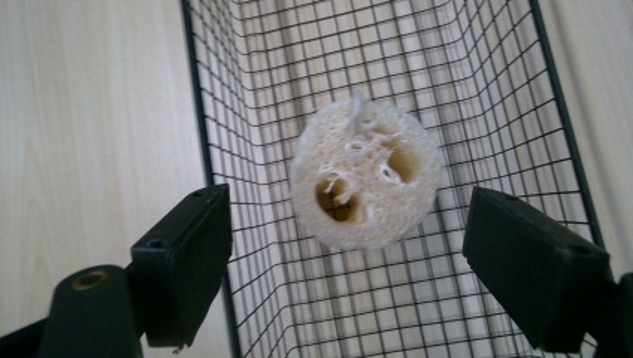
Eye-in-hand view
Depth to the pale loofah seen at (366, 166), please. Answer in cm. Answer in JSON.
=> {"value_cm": 13}
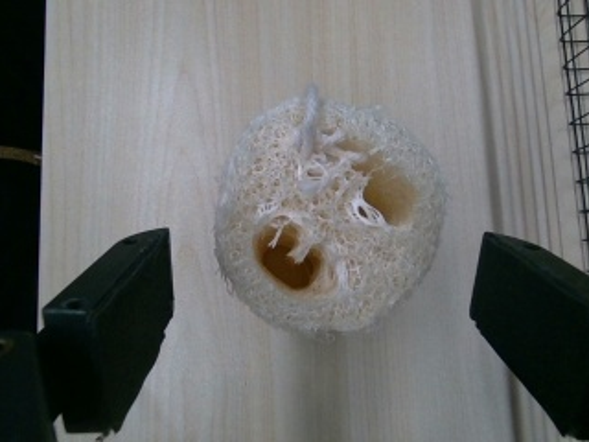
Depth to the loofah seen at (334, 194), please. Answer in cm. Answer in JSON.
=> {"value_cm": 10}
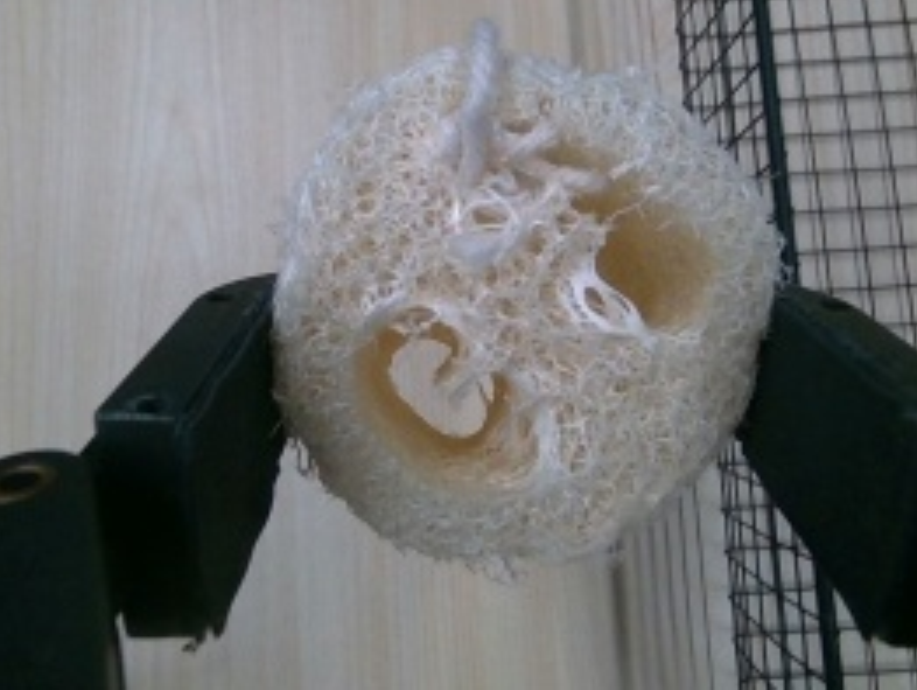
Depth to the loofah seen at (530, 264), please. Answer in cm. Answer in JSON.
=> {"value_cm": 8}
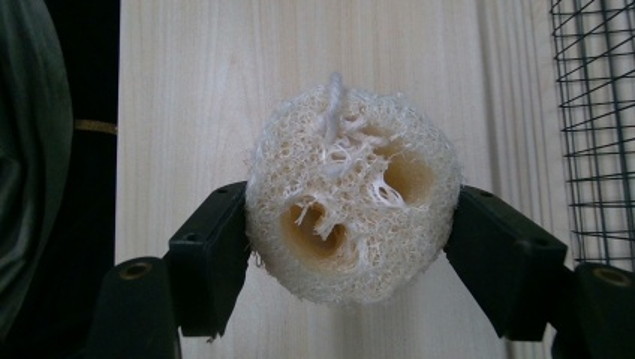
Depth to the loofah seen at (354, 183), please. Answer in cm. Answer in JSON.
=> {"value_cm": 8}
